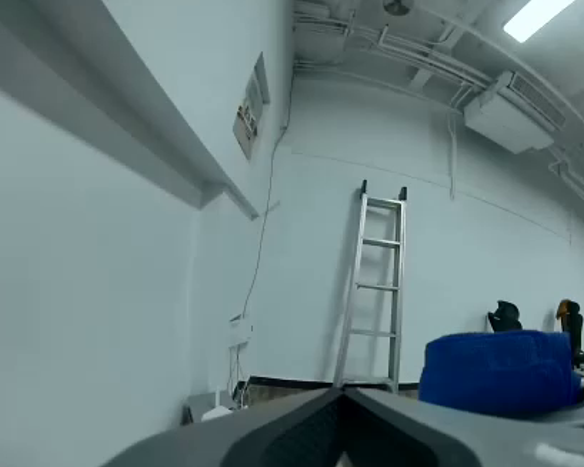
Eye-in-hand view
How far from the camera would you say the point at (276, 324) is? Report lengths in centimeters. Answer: 172.8 centimeters
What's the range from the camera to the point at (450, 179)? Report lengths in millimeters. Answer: 1865 millimeters
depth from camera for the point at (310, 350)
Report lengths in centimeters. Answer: 167.3 centimeters
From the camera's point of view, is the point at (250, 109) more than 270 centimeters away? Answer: No
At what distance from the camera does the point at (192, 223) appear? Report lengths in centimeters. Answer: 108.5 centimeters
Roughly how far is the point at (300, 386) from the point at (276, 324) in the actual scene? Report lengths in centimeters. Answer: 60.9 centimeters
